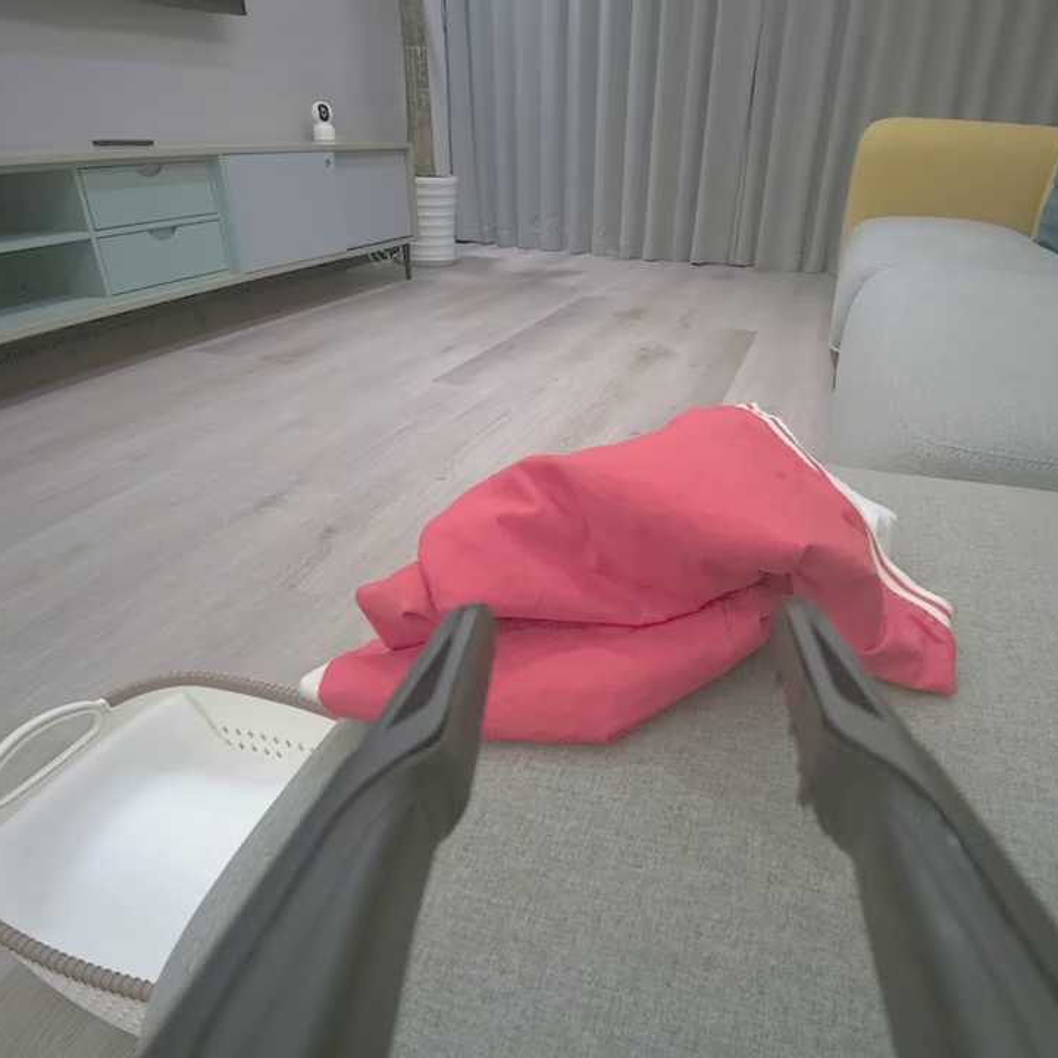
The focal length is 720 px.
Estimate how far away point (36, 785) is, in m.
0.539
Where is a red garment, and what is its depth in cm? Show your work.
Location: (632, 545)
Endpoints: (604, 447), (643, 720)
Span in pixels = sqrt((643 - 604)^2 + (720 - 447)^2) = 276 px
Actual span ≈ 11.2 cm
Depth = focal length * actual span / span in pixels = 720 * 11.2 / 276 = 29.2 cm
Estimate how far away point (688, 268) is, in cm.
357.7
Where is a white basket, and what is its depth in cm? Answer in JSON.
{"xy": [77, 861], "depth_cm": 53.2}
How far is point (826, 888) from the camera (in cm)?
22.8
